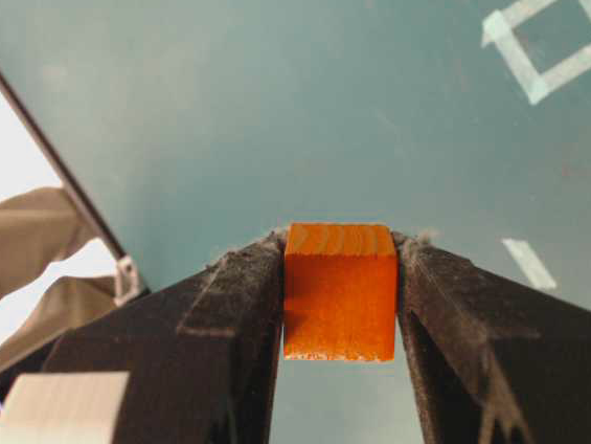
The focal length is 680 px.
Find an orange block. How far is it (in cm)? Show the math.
Location: (341, 292)
Endpoints: (339, 359), (342, 224)
Span in pixels = sqrt((342 - 339)^2 + (359 - 224)^2) = 135 px
True span ≈ 2.8 cm
Depth = focal length * true span / span in pixels = 680 * 2.8 / 135 = 14.1 cm
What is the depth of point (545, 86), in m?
0.424
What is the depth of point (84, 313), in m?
0.510
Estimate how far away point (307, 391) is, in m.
0.508
